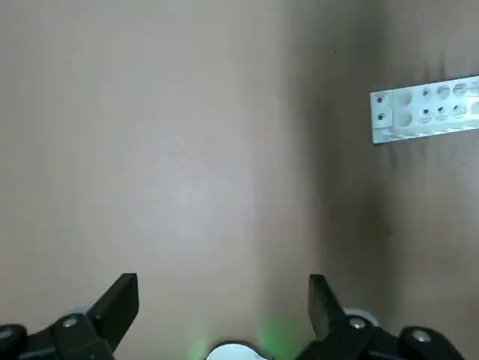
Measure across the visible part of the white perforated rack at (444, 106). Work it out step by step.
Real size: about 9.8 cm
Edges: (422, 85), (429, 135)
Size in the image = sqrt((429 - 422)^2 + (135 - 85)^2) = 50 px
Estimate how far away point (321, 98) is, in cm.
57.2
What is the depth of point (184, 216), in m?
0.633
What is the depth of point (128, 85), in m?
0.575
